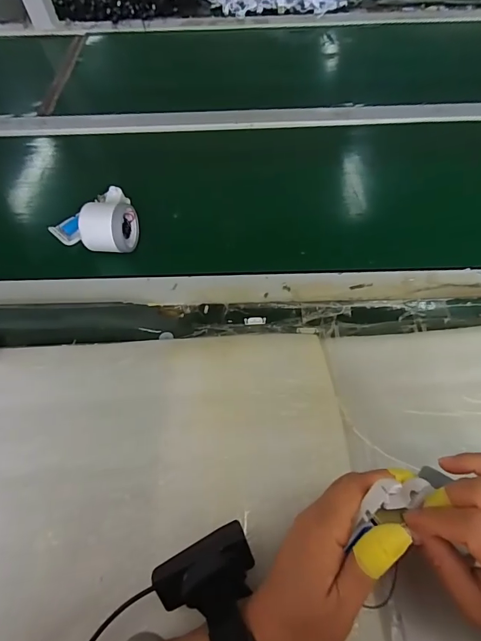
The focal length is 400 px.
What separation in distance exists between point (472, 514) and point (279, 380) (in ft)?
0.64

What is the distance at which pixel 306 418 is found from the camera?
363mm

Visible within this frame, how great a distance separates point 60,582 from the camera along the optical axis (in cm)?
30.9

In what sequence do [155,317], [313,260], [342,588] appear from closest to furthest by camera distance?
[342,588]
[155,317]
[313,260]

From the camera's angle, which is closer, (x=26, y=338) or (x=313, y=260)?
(x=26, y=338)

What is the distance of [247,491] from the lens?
1.095 ft

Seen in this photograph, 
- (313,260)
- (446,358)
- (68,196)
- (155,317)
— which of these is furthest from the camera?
(68,196)

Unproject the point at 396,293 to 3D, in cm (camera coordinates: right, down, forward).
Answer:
(18.0, -2.9, 44.8)

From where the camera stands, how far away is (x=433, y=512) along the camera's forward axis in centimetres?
23.9

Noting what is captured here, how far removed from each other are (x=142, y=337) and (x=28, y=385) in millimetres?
117

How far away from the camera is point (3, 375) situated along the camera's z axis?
0.40 metres

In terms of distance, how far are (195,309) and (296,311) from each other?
114 millimetres

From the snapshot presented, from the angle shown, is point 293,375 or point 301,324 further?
point 301,324

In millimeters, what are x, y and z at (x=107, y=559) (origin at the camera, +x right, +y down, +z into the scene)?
(-104, 190, 316)

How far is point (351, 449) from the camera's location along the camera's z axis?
35.7 centimetres

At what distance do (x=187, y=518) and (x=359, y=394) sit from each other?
0.19 meters

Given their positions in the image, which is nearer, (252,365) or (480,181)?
(252,365)

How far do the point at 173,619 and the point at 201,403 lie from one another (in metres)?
0.17

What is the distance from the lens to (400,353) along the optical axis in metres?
0.41

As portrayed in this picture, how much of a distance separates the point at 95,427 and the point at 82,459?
0.03m

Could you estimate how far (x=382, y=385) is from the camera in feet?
1.28

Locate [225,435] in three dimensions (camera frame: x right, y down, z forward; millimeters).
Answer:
(-13, 105, 359)

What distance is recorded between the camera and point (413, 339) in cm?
41.2
